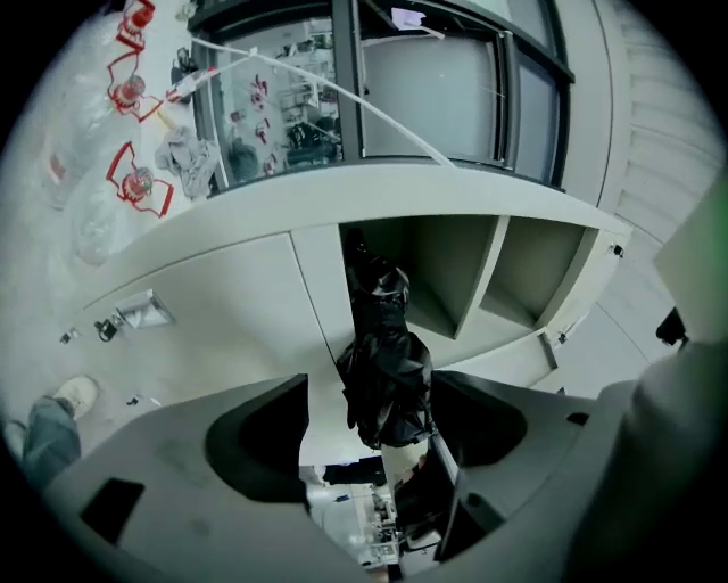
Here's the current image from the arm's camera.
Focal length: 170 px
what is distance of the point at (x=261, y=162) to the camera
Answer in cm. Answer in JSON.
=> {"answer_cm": 60.2}
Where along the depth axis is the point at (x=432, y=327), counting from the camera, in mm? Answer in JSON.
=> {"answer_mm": 338}
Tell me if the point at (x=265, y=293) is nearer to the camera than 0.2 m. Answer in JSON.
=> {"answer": true}
